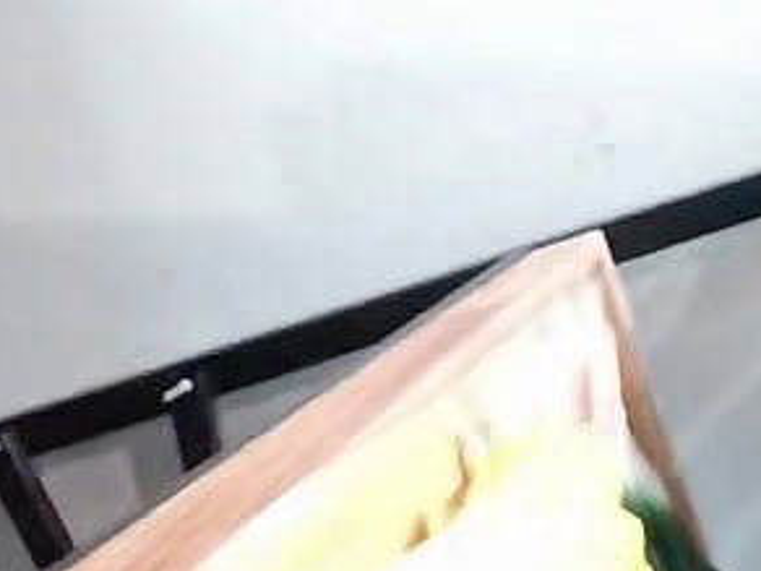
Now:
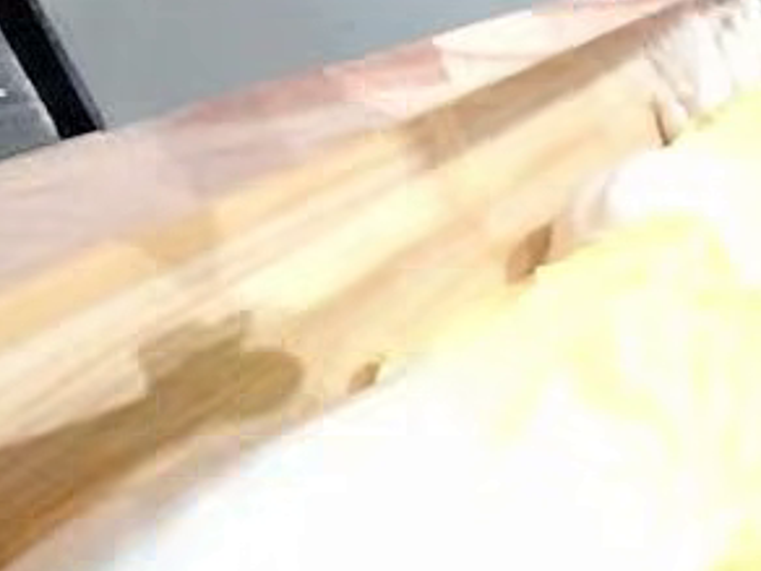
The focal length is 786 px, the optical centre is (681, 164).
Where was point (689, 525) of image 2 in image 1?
out of view
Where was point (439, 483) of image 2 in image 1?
out of view
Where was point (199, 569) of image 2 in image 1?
out of view
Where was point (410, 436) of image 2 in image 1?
out of view
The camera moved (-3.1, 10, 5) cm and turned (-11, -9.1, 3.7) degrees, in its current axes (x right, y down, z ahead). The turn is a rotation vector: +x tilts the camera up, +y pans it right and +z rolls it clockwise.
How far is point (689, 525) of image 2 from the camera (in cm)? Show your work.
Match in image 1: out of view, so can't triangulate
Estimated depth ≈ 15.1 cm
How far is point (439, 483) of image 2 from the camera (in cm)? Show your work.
Match in image 1: out of view, so can't triangulate
Estimated depth ≈ 12.9 cm
